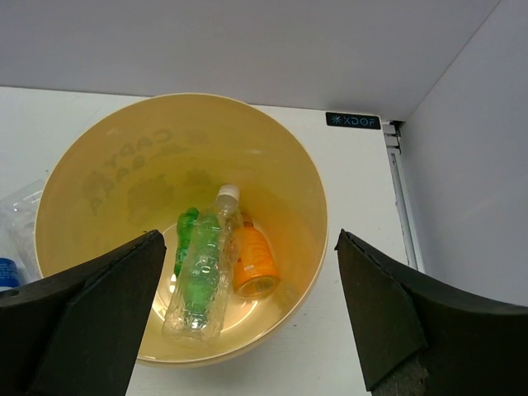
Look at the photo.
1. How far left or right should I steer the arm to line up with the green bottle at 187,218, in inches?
4.1 in to the left, approximately.
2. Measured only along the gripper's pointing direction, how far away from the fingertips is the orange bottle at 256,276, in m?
Still 0.113 m.
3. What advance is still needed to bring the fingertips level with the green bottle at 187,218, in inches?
About 7.6 in along the axis.
